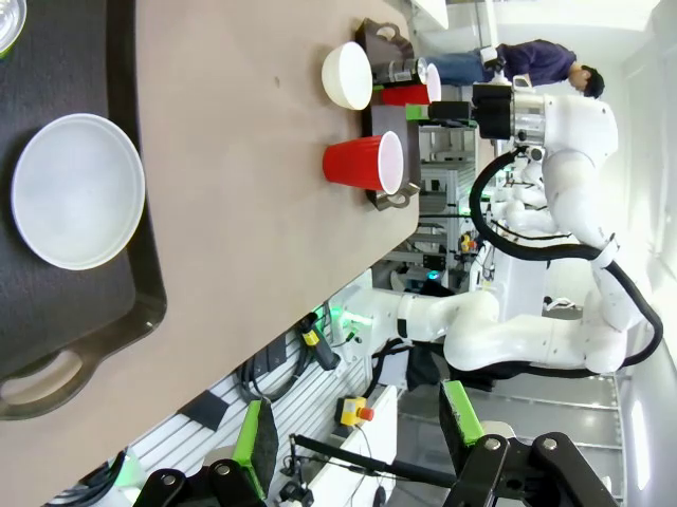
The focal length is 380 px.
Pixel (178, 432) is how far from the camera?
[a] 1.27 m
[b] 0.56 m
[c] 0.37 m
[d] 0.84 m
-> [b]
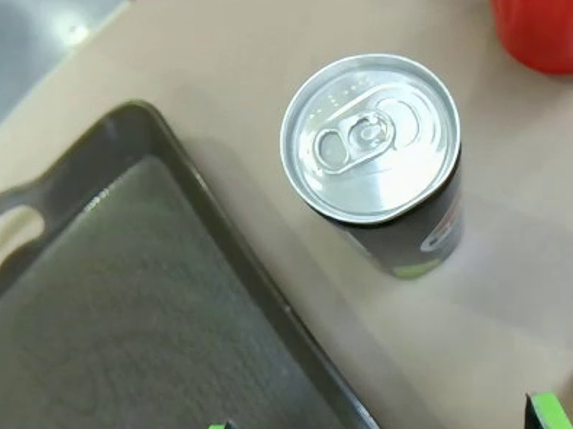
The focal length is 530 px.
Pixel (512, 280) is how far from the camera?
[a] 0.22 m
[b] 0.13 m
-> [a]
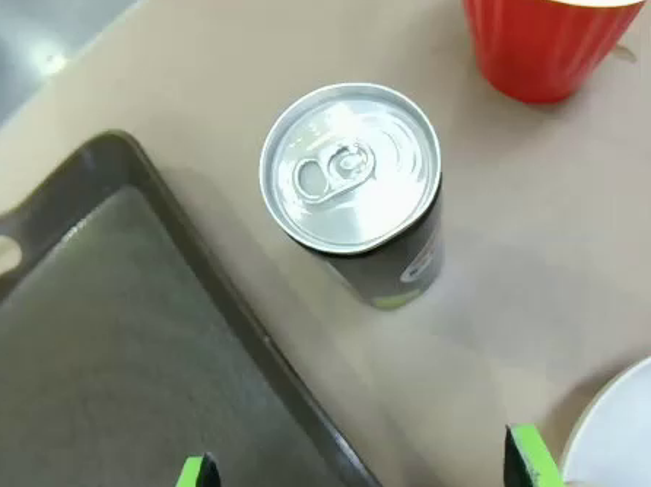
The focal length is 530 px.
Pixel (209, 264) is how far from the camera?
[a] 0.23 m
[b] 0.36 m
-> [a]
